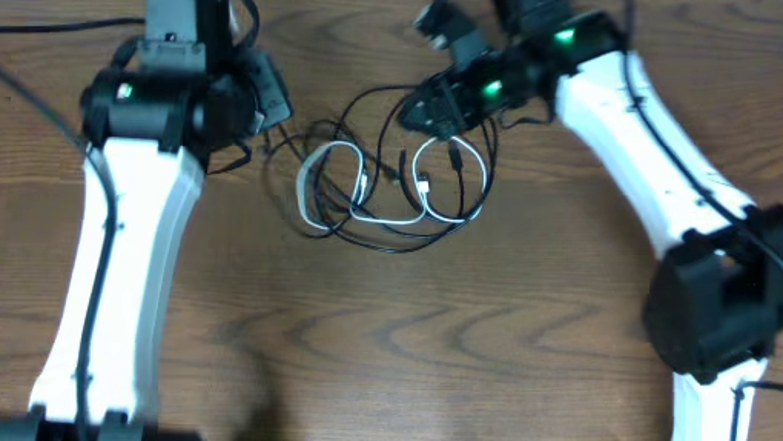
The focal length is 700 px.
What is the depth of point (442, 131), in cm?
74.0
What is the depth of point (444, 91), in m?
0.718
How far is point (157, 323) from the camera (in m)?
0.453
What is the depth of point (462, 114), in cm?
72.2
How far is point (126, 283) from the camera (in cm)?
42.7
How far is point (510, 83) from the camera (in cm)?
69.6
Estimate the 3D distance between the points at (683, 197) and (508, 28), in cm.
25.9
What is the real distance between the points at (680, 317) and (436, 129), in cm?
34.0
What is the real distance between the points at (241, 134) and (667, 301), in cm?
39.3
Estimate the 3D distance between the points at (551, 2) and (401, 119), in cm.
22.1
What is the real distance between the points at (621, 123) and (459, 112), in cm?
21.1
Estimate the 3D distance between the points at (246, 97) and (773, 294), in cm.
44.2
